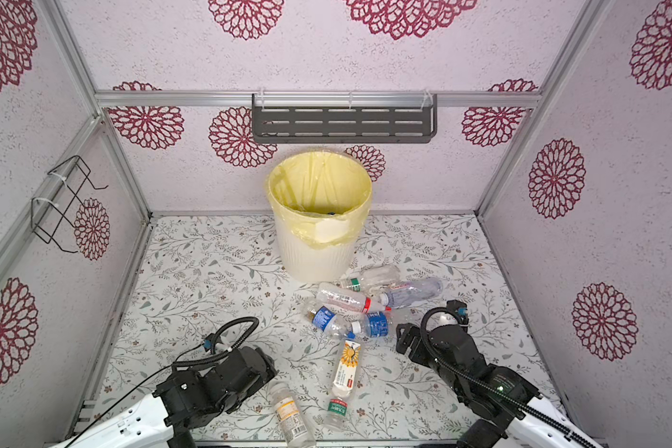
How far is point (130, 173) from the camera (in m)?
1.125
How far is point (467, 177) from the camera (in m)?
1.179
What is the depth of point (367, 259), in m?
1.115
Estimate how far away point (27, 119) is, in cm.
73.4
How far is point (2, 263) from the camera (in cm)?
63.5
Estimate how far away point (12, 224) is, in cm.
69.7
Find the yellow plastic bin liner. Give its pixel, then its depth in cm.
(321, 198), 107.9 cm
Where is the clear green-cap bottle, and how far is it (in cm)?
(391, 274), 106.5 cm
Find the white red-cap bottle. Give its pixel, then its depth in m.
(346, 296), 0.958 m
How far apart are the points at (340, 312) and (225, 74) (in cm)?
70.1
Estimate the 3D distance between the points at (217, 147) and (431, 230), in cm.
74.4
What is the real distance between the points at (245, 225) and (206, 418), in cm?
73.6
